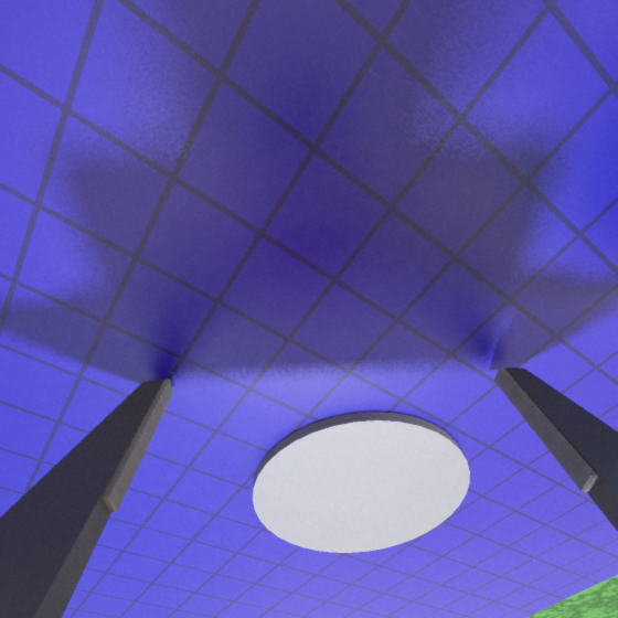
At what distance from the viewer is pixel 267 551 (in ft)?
0.531

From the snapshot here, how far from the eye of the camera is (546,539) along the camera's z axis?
0.170 metres

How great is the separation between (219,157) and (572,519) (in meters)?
0.223

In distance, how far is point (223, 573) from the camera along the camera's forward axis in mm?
170

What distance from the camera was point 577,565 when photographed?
7.33 inches

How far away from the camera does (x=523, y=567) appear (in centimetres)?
18.4

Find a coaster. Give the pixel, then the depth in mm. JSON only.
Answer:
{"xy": [360, 482], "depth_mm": 132}

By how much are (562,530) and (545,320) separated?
138 millimetres

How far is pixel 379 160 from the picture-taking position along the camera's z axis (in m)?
0.078

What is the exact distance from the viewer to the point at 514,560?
0.179 metres

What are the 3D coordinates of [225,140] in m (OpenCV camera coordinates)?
(-0.019, -0.038, 0.074)

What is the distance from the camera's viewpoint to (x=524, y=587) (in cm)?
19.7

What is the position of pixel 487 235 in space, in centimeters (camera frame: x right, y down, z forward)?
(4.8, -2.0, 8.8)

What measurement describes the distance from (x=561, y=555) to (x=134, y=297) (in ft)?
0.820
